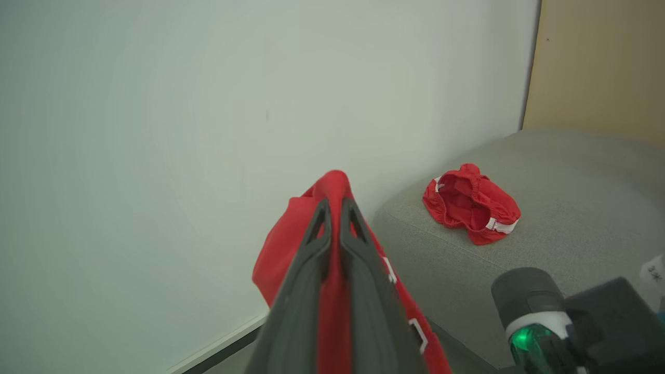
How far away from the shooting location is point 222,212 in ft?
1.829

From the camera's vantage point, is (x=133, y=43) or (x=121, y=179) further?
(x=121, y=179)

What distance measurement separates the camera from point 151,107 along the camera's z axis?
43.1 centimetres

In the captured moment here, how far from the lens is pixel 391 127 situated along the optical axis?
80.5 centimetres

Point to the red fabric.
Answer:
(290,244)

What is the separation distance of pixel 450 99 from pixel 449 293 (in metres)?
0.747

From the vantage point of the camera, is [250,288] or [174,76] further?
[250,288]

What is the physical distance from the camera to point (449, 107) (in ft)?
3.160

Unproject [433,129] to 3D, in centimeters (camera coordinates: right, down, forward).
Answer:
(37.0, -26.6, 94.3)

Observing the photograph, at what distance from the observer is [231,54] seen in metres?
0.484

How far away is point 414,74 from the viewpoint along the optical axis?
0.801m

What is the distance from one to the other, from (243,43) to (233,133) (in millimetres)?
181

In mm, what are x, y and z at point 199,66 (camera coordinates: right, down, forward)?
(-256, -251, 457)

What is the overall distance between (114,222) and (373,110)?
2.218 ft

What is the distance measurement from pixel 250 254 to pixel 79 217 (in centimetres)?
33.5

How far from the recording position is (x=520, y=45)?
1157 mm

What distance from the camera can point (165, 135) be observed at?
0.456 meters

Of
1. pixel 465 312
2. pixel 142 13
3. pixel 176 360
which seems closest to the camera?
pixel 142 13
